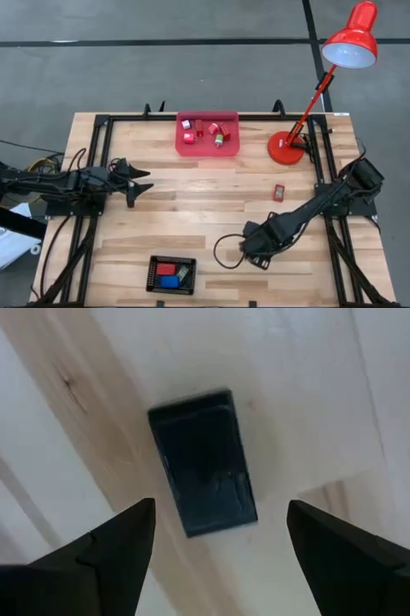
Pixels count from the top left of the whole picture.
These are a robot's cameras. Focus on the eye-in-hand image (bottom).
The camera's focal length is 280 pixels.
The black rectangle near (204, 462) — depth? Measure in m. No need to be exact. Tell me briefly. Relative to the camera, the black rectangle near (204, 462) sits at a depth of 0.12 metres.
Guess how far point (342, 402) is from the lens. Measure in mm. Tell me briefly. From the lens, point (342, 402) is about 124 millimetres away.
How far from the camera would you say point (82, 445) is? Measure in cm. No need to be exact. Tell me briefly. The z-distance from the camera to point (82, 445) is 13 centimetres.
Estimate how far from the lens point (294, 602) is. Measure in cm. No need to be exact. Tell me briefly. In camera coordinates, point (294, 602) has a depth of 16 centimetres.
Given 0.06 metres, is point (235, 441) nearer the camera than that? No
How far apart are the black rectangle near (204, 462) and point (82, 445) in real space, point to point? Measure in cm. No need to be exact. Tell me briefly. The straight-line distance between the black rectangle near (204, 462) and point (82, 445) is 6 centimetres.
